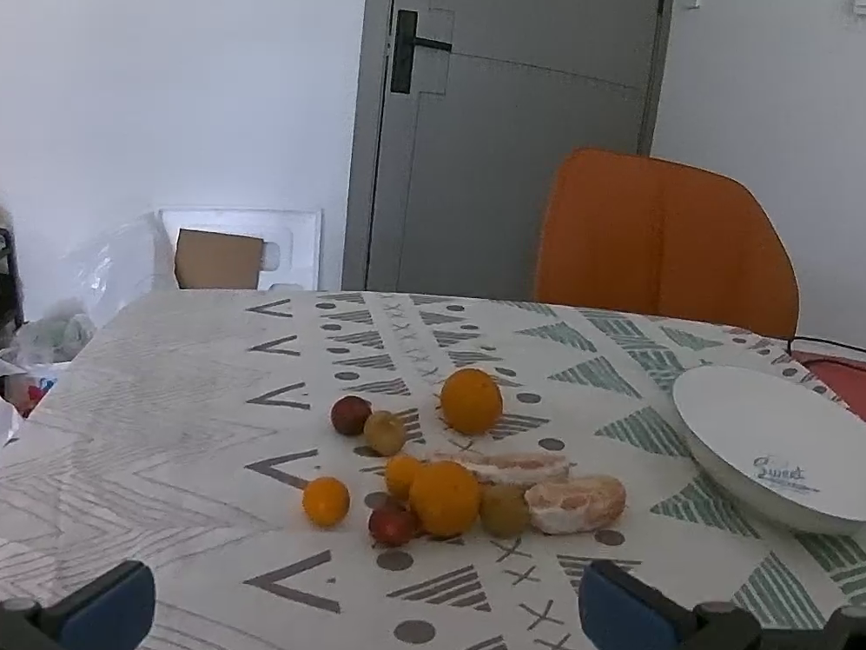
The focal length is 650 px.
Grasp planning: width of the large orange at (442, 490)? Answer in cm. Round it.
4 cm.
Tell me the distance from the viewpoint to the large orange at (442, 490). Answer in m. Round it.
0.33 m.
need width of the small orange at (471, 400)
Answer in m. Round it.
0.04 m.
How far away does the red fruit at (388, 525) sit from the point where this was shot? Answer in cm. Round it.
32 cm.
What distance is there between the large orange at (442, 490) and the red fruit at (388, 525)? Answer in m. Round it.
0.03 m.
